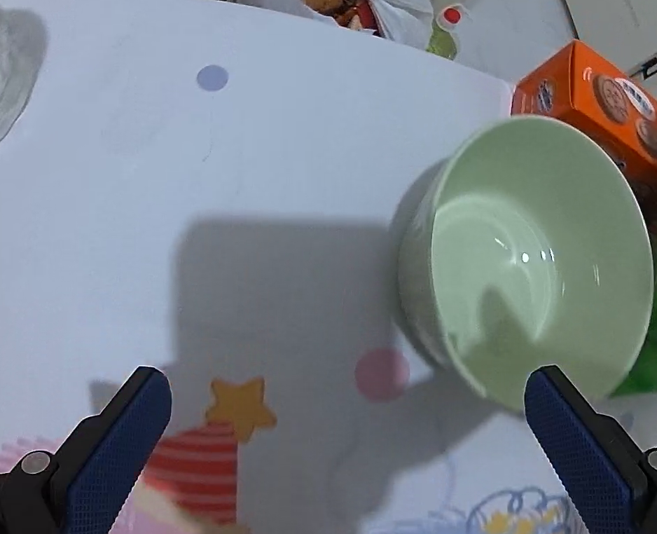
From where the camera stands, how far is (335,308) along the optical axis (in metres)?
0.18

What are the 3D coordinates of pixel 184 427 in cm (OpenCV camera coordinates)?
(-6.0, 6.7, 16.4)

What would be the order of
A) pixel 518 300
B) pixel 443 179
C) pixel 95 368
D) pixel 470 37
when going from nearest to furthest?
1. pixel 443 179
2. pixel 95 368
3. pixel 518 300
4. pixel 470 37

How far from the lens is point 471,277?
198 millimetres

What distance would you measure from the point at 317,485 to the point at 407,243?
11.2 cm

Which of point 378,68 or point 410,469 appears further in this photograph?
point 378,68

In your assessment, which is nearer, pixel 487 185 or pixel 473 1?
pixel 487 185

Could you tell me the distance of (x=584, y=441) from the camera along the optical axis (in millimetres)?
72

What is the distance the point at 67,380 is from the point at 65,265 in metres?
0.05

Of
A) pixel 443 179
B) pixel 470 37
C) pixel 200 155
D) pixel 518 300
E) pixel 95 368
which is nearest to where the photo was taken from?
pixel 443 179

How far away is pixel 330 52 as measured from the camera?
19.8 centimetres

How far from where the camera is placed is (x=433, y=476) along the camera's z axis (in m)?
0.18

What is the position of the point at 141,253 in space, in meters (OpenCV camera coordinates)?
(-0.079, -0.005, 0.169)

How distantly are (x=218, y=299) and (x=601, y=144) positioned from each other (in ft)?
0.64

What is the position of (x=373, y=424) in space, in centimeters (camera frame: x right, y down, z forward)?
(1.9, 6.9, 18.1)

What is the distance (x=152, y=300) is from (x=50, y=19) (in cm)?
16.6

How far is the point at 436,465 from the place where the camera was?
0.18 m

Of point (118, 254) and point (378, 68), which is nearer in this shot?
point (118, 254)

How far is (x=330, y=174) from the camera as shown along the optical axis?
0.625ft

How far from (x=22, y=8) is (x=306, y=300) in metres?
0.23

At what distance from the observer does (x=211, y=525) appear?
0.16 meters

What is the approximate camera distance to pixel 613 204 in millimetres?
162

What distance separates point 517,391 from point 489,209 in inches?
3.70
